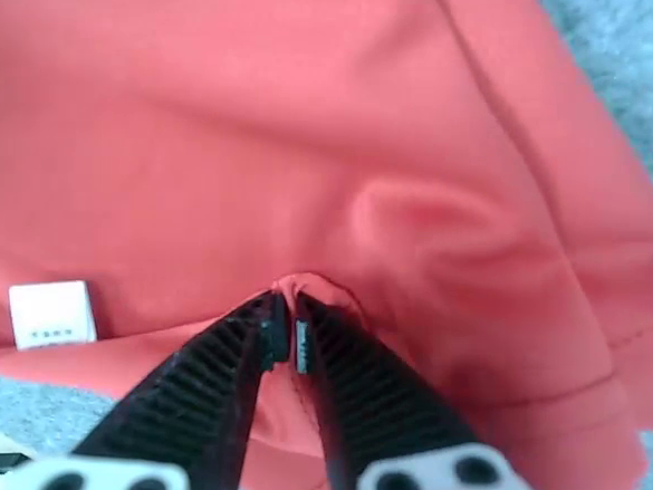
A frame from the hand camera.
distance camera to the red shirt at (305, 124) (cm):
11
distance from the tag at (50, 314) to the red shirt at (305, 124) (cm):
9
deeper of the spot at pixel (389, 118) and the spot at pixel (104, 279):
spot at pixel (104, 279)
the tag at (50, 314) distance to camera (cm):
14
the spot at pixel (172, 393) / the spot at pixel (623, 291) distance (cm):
10
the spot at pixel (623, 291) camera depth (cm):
11
